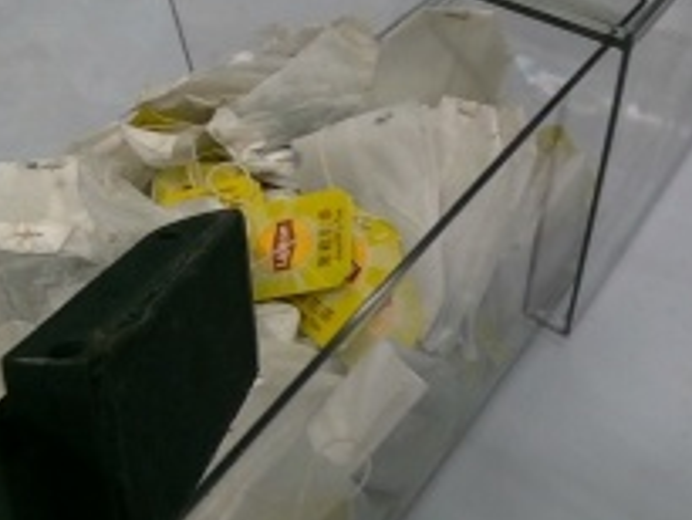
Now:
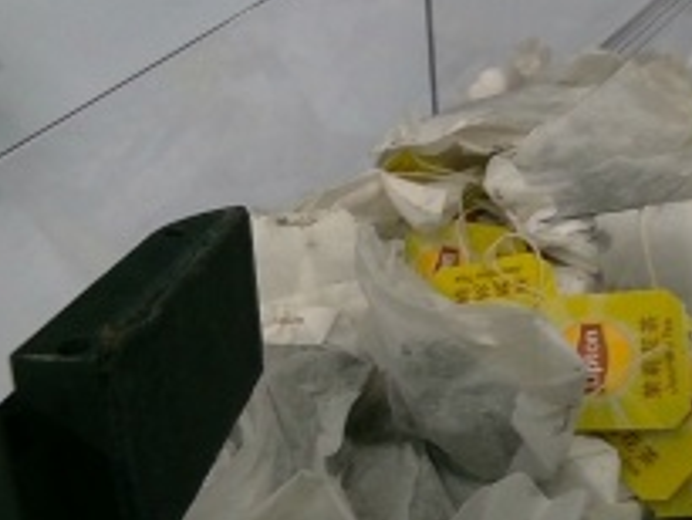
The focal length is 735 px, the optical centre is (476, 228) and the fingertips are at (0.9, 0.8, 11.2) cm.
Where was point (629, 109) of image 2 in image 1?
[329, 64]
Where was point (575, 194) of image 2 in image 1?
[279, 128]
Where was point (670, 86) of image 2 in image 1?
[355, 41]
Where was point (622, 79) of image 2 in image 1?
[321, 40]
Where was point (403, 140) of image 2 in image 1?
[142, 99]
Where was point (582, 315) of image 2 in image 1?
[277, 215]
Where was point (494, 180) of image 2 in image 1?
[215, 123]
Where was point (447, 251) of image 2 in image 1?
[181, 184]
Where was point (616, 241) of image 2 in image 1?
[304, 157]
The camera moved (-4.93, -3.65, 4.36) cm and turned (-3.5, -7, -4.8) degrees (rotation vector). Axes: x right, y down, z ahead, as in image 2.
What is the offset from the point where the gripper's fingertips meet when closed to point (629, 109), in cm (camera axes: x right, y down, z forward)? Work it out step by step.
In image 1: (329, 64)
Lens distortion: small
Without the rotation = (329, 64) rotated by (3.5, 7, 4.8) degrees = (435, 11)
Parallax in x = 435 - 629 = -194 px
Pixels from centre = 435 - 476 = -41 px
Depth = (focal length * move right - pixels from centre * move ahead) / parallax = (735 * (-4.93) - (-41) * 4.36) / (-194) = (-3623.55 - (-178.76)) / (-194) = -3444.79 / (-194) = 17.8 cm
Right of the camera = (x - centre x) * depth / focal length = (629 - 476) * 17.8 / 735 = 3.7 cm
Down from the camera = (y - centre y) * depth / focal length = (109 - 228) * 17.8 / 735 = -2.9 cm
From the fingertips = (right, down, depth) - fingertips = (3.7, -2.9, 17.8) - (0.9, 0.8, 11.2) = (2.8, -3.7, 6.6) cm
Is that point where the fingertips would close? no
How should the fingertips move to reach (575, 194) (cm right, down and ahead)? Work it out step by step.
In image 1: (279, 128)
Lens distortion: small
Without the rotation = (279, 128) rotated by (3.5, 7, 4.8) degrees = (382, 73)
Parallax in x = 382 - 575 = -193 px
Pixels from centre = 382 - 476 = -94 px
Depth = (focal length * move right - pixels from centre * move ahead) / parallax = (735 * (-4.93) - (-94) * 4.36) / (-193) = (-3623.55 - (-409.84)) / (-193) = -3213.71 / (-193) = 16.7 cm
Right of the camera = (x - centre x) * depth / focal length = (575 - 476) * 16.7 / 735 = 2.2 cm
Down from the camera = (y - centre y) * depth / focal length = (194 - 228) * 16.7 / 735 = -0.8 cm
From the fingertips = (right, down, depth) - fingertips = (2.2, -0.8, 16.7) - (0.9, 0.8, 11.2) = (1.3, -1.6, 5.5) cm
Is that point where the fingertips would close? no
